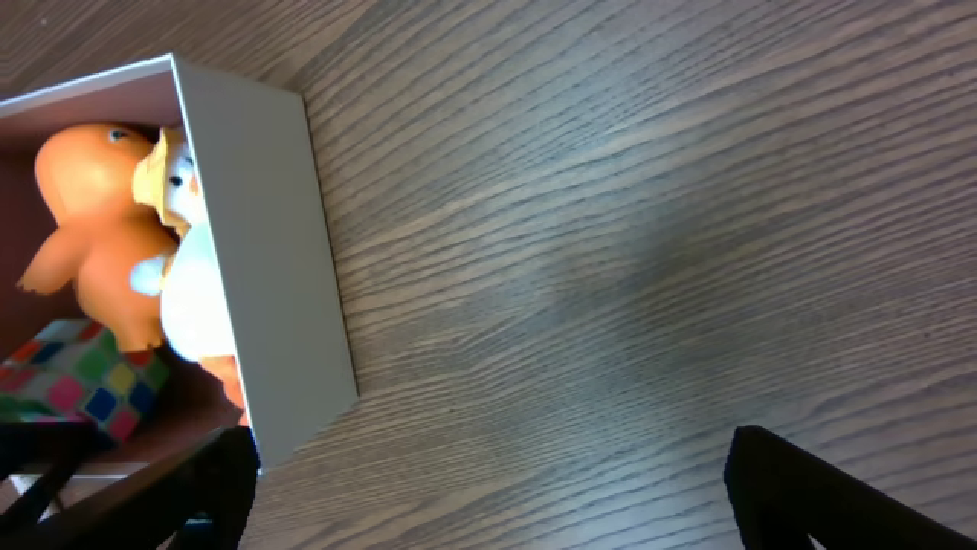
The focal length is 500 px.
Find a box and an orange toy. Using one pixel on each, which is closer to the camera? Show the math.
Box: at (241, 116), depth: about 23.8 cm
Orange toy: at (110, 234), depth: about 27.8 cm
Compare the depths: 23.8 < 27.8
Closer to the camera: box
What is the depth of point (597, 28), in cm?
24.5
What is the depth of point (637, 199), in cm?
25.3
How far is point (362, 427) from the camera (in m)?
0.32
